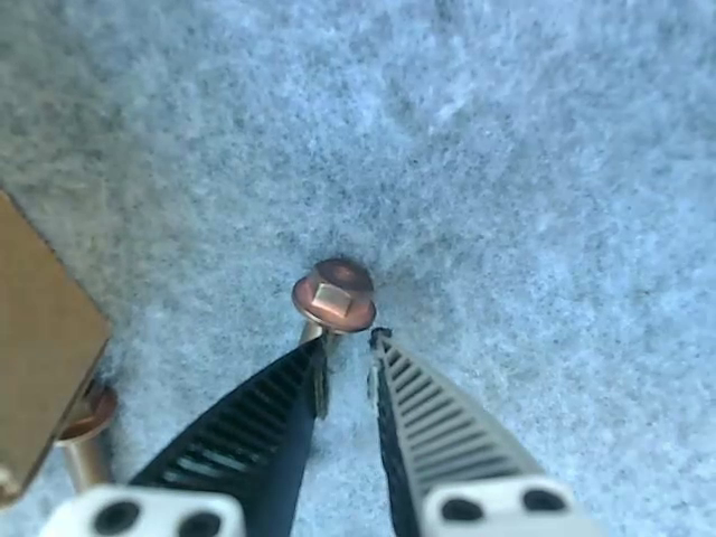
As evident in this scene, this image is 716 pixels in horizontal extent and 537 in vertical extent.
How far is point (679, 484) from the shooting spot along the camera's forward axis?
17.7 cm

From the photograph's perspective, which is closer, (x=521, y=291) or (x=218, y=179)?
(x=218, y=179)

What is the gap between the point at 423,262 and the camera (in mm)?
127

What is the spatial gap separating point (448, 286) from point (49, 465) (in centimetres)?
12.8

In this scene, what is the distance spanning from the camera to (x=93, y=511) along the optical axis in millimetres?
71

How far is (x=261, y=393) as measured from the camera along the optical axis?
10.4 cm

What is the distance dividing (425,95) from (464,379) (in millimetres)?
81

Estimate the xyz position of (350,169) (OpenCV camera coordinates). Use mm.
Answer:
(-2, -22, 114)

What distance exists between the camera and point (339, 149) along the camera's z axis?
0.112 meters

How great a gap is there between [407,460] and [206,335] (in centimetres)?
6.9

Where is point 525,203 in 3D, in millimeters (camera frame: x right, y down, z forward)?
(40, -16, 122)

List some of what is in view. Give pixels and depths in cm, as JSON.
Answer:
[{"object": "copper bolt", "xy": [335, 297], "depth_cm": 11.4}]

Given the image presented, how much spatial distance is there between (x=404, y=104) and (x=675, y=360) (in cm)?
11.2

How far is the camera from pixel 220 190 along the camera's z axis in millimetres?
114

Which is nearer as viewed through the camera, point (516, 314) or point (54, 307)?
point (54, 307)

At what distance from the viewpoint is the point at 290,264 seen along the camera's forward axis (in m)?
0.125

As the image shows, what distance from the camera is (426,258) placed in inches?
5.00
